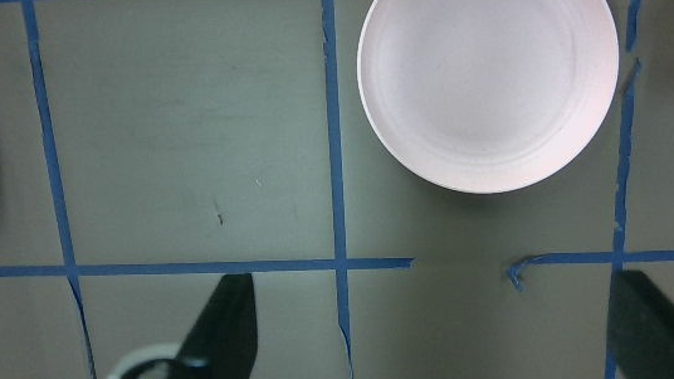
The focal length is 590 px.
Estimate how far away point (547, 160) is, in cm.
46.4
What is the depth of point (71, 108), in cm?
48.2
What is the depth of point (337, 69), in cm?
47.3
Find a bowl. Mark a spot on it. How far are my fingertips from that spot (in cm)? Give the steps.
Where the fingertips would meet: at (431, 287), depth: about 15.9 cm
Bowl: at (488, 58), depth: about 46.4 cm
Ahead = object depth - fingertip depth = 46.4 - 15.9 = 30.5 cm
Right of the fingertips: about 6.7 cm
Down from the fingertips: about -10.6 cm
Straight-line distance = sqrt(ahead^2 + right^2 + down^2) = sqrt(30.5^2 + 6.7^2 + (-10.6)^2) = 33.0 cm
